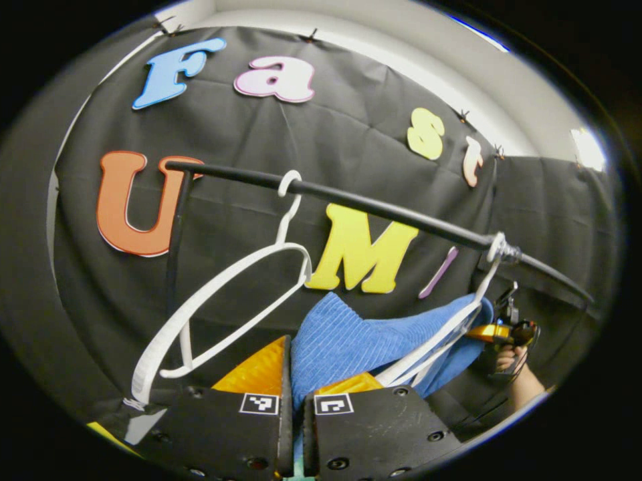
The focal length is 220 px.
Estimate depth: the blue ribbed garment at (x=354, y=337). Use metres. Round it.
0.11 meters, roughly.
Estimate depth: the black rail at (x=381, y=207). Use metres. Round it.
0.18 meters, roughly.
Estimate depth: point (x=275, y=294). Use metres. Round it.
0.55 meters, roughly.
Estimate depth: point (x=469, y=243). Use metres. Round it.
0.16 meters, roughly.
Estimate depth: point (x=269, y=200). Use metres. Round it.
0.47 meters, roughly.
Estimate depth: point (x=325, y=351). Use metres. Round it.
0.10 meters, roughly.
